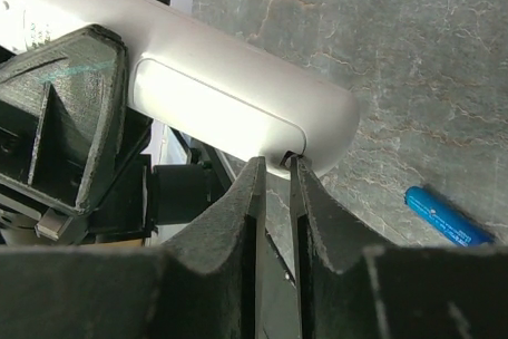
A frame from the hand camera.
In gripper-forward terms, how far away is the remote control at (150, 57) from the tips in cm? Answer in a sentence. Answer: Counting only the direction the gripper points, the remote control at (150, 57) is ahead of the jaw tips by 1.9 cm.
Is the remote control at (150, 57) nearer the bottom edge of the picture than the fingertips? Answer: No.
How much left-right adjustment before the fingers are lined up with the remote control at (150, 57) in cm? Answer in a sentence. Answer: Centering the tool tip on the remote control at (150, 57) calls for a sideways translation of 3.8 cm left.
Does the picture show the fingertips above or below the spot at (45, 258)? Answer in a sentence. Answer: The fingertips appear above the spot at (45, 258) in the picture.
